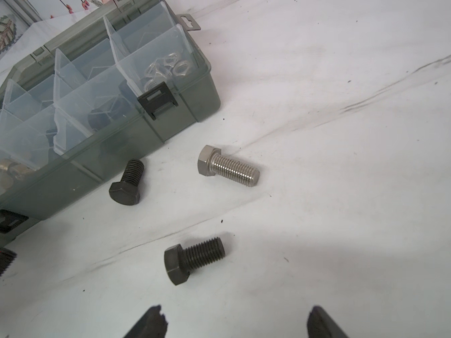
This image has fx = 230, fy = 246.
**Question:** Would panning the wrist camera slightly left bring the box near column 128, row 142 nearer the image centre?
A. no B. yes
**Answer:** B. yes

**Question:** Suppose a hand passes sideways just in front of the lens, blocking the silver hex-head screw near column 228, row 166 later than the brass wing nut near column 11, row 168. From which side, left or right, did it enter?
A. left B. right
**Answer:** A. left

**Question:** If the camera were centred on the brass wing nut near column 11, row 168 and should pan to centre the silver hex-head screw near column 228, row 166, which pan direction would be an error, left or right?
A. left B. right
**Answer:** A. left

